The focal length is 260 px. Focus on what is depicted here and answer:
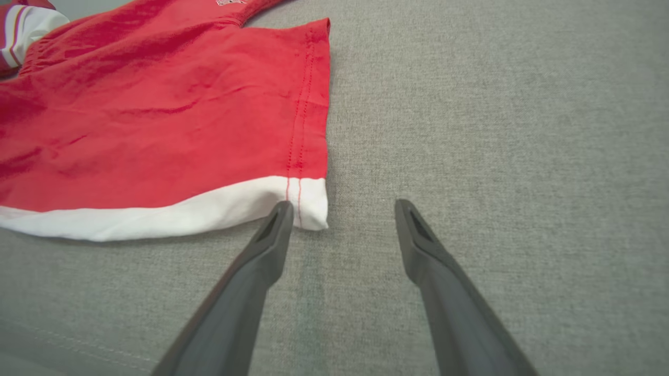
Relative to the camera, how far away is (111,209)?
13.8 centimetres

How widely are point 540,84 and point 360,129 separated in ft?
0.316

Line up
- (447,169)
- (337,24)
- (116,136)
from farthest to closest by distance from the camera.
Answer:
(337,24)
(116,136)
(447,169)

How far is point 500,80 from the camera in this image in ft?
0.446

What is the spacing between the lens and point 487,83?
5.37 inches

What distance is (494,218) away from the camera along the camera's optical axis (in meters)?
0.101

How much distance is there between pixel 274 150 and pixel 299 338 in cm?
8.1

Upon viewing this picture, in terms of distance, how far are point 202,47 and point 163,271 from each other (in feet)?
0.529

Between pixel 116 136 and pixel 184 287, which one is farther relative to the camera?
pixel 116 136

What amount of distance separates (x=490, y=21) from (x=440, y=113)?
0.098 meters

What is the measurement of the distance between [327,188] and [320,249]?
0.094ft

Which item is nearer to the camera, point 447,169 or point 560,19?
point 447,169

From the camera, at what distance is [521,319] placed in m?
0.087

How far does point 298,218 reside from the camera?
0.108m

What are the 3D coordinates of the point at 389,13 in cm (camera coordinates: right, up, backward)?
(4.3, 13.4, -19.5)

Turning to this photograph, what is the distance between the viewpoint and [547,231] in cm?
9.5

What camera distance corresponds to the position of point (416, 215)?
0.299 feet

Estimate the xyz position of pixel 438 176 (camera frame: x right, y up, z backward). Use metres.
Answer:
(0.046, 0.005, -0.114)

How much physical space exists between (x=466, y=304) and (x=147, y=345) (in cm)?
13.3

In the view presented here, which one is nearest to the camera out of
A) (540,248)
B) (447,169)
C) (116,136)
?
(540,248)

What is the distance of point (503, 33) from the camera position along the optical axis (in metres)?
0.158

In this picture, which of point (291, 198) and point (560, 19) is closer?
point (291, 198)

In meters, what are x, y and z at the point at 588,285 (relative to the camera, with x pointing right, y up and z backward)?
(0.089, -0.034, -0.085)
